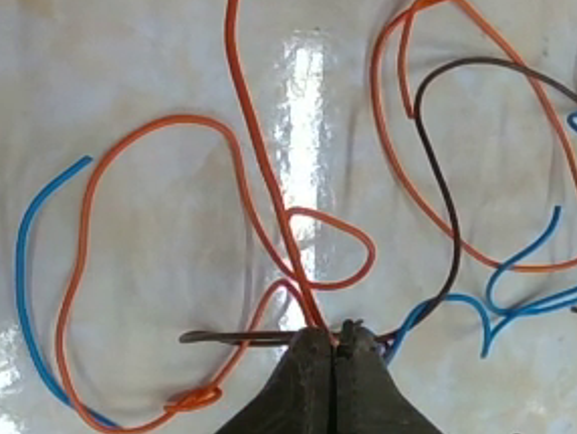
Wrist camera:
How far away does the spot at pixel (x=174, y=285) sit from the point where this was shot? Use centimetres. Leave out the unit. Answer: 21.7
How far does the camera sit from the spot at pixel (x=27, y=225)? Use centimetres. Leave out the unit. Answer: 20.0
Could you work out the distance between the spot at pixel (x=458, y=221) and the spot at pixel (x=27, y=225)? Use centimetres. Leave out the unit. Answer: 12.8
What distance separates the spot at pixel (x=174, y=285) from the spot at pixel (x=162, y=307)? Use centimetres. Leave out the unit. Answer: 0.7
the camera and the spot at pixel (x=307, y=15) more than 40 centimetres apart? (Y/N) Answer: N
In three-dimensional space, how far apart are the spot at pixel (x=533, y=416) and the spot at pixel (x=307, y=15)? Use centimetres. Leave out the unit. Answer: 16.1
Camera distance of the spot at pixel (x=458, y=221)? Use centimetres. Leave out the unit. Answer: 24.7
